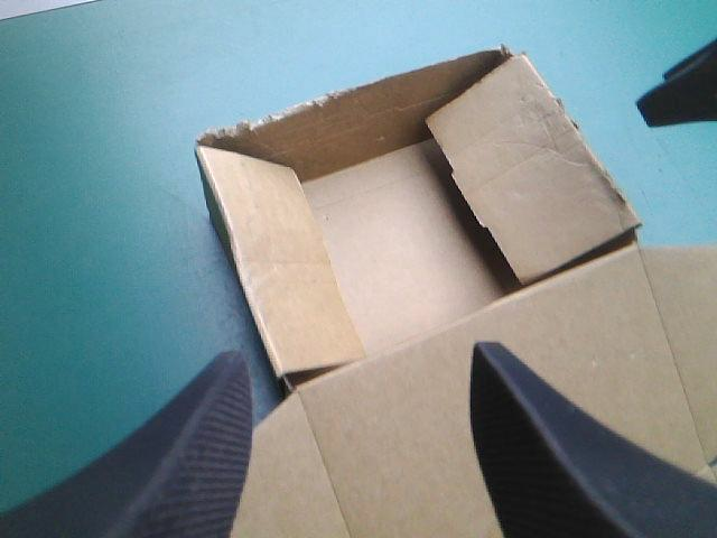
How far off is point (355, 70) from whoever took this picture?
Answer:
0.572 m
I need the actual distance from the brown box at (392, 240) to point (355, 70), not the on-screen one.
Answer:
0.197 m
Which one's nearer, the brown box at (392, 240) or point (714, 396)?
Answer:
point (714, 396)
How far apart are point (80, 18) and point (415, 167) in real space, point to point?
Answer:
0.364 m
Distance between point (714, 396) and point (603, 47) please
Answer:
0.422 m
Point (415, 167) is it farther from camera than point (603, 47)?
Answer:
no
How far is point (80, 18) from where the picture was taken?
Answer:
0.556 m
